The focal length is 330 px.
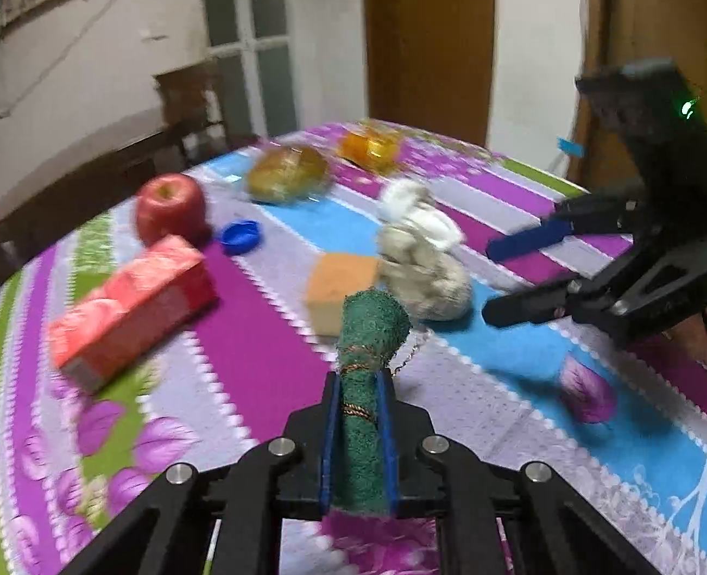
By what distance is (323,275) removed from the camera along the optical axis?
0.20 metres

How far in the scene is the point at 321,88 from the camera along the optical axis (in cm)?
234.1

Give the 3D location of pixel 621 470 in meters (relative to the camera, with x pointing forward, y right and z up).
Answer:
(0.116, 0.145, -0.097)

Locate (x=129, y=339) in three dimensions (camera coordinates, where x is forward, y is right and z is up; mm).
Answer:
(188, -153, -33)

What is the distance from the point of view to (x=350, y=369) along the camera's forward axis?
0.12 m

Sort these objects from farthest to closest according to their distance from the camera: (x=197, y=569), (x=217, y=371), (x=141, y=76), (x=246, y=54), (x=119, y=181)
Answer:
(x=246, y=54), (x=141, y=76), (x=119, y=181), (x=217, y=371), (x=197, y=569)

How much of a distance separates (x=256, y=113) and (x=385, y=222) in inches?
96.86

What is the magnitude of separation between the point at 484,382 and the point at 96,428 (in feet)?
0.81

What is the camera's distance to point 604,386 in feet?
0.52

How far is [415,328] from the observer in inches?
8.16

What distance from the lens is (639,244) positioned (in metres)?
0.10

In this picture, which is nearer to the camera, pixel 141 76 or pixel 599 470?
pixel 599 470

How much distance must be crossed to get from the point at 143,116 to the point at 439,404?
232.7 centimetres

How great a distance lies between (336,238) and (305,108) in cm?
258.6

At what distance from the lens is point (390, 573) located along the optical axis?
102 millimetres

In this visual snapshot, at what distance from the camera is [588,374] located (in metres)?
0.17

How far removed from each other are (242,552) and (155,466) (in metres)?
0.14

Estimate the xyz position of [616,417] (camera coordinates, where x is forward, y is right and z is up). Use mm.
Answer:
(140, 155, -74)

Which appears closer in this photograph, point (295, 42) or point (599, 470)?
point (599, 470)

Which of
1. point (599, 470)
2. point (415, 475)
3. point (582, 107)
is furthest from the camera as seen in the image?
point (582, 107)

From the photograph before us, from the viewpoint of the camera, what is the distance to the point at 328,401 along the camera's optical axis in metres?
0.10

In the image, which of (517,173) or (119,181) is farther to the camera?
(119,181)

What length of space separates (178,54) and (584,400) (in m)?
2.47
